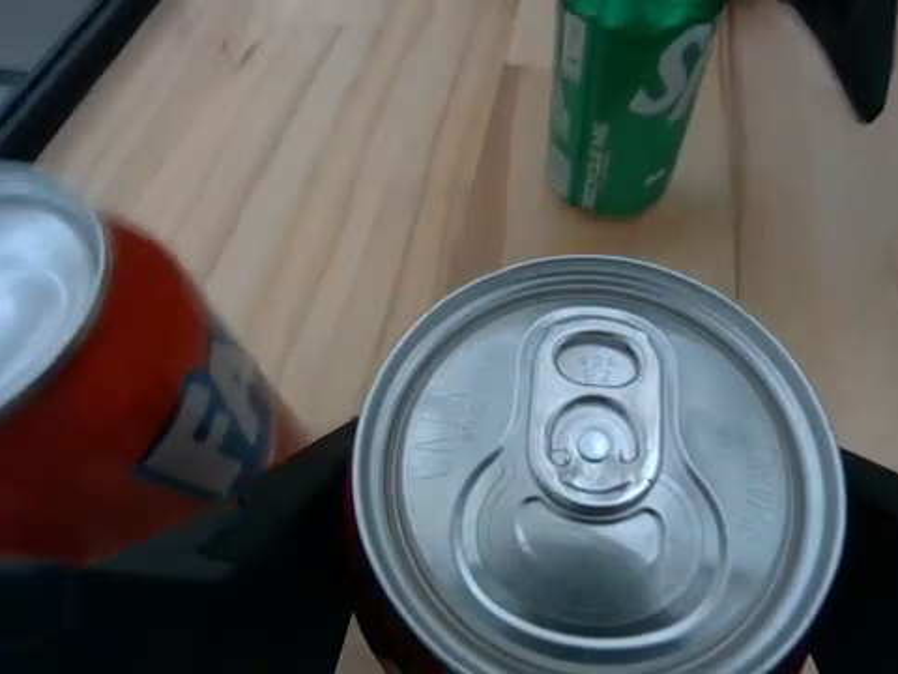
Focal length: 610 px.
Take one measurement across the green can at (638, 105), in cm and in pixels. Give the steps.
Actual size ≈ 6.0 cm
Endpoints: (553, 99), (691, 110)
Size in the image = sqrt((691 - 553)^2 + (110 - 99)^2) = 138 px
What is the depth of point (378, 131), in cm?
35.0
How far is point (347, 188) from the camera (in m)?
0.328
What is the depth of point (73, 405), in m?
0.089
